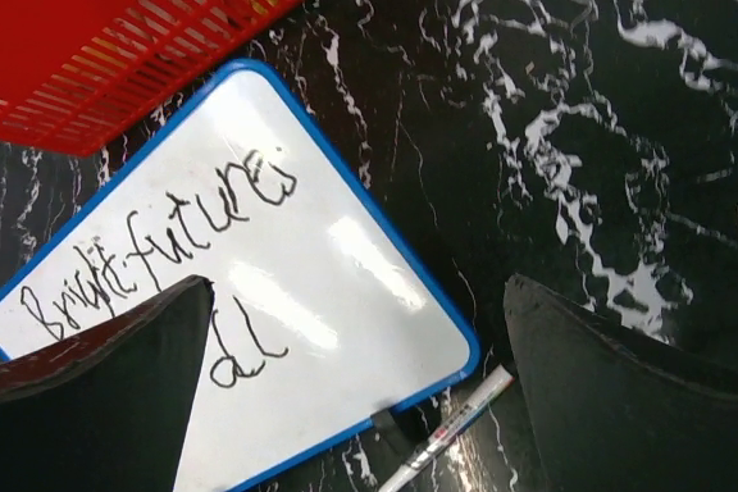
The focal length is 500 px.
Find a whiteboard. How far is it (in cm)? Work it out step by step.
Position in the image: (333, 331)
Edge pixels: (108, 184), (356, 432)
Size in the image = √((356 − 108)² + (432 − 184)²) = 351 px
Physical size ≈ 21.2 cm
Distance = focal length × physical size ÷ size in the image = 500 × 21.2 ÷ 351 = 30.2 cm
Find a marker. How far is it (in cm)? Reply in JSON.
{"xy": [499, 379], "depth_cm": 28.6}
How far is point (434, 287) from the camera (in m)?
0.267
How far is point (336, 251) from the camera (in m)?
0.274
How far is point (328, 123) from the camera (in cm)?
41.1
